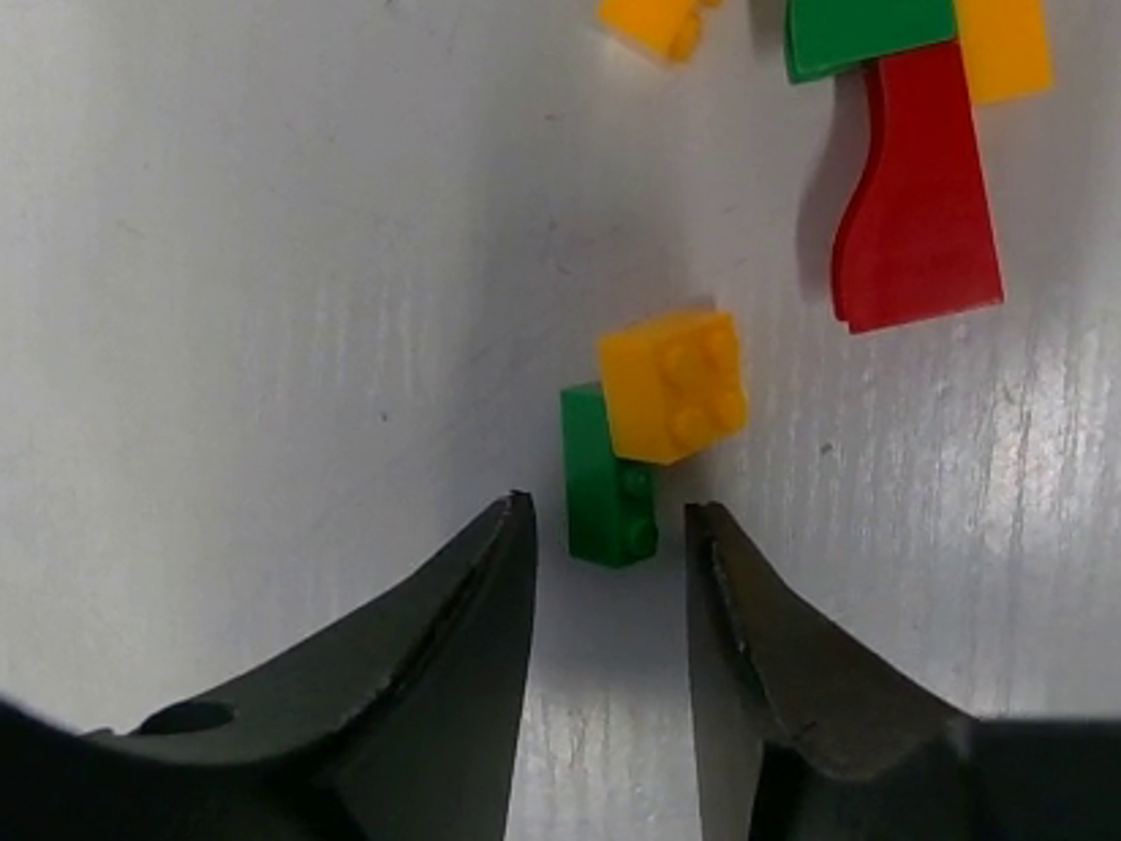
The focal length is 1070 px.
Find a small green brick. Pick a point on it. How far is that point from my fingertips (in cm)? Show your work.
Where the fingertips would meet: at (607, 525), depth ≈ 14.9 cm
Small green brick: at (613, 529), depth ≈ 14.4 cm
Forward = object depth − fingertip depth = 14.4 − 14.9 = -0.5 cm
Right of the fingertips ≈ 0.1 cm
Down from the fingertips ≈ 0.0 cm
Distance = √(forward² + right² + down²) = √((-0.5)² + 0.1² + 0.0²) = 0.5 cm
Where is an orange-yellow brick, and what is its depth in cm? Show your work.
Location: (667, 371)
Edges: (607, 399), (741, 376)
Size in the image = √((741 − 607)² + (399 − 376)²) = 136 px
Physical size ≈ 1.8 cm
Depth = focal length × physical size ÷ size in the image = 1070 × 1.8 ÷ 136 = 14.2 cm
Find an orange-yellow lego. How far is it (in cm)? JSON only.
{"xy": [999, 12], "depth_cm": 12.4}
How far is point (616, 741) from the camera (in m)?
0.159
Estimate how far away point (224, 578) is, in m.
0.159
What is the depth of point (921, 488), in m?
0.150
